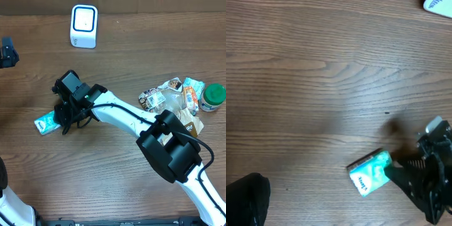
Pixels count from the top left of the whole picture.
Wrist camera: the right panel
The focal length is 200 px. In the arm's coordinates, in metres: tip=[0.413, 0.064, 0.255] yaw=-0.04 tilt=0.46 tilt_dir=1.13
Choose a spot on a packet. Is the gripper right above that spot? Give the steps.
Packet: pixel (369, 176)
Where the gripper would land: (335, 127)
Error right in the image ≈ 0.055 m
Error up in the image ≈ -0.080 m
Image right, in the arm's axes = (cos(yaw), sin(yaw)) = (cos(-0.04), sin(-0.04)) = (0.999, -0.040)
Image up, in the arm's axes = (-sin(yaw), cos(yaw)) = (0.040, 0.999)
Move = error right × image right + error up × image up = 0.055 × (0.999, -0.040) + (-0.080) × (0.040, 0.999) = (0.052, -0.082) m
Target = tip + move = (0.413, 0.064) + (0.052, -0.082) = (0.465, -0.018) m
Length of the move = √(0.052² + (-0.082)²) = 0.097 m
Lined up (within 0.02 m)? 0.097 ≥ 0.02, so no
